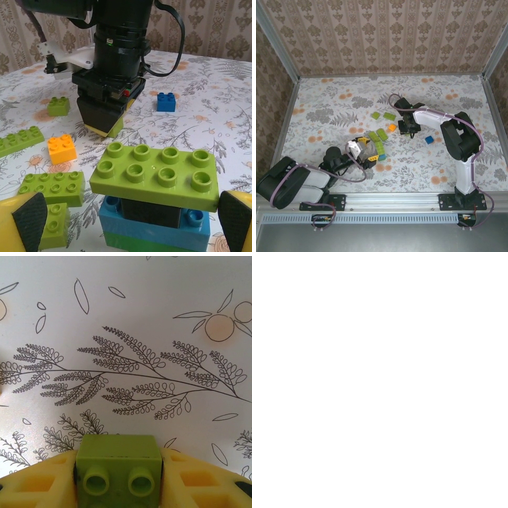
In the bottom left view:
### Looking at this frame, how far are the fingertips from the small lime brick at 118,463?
approx 19 mm

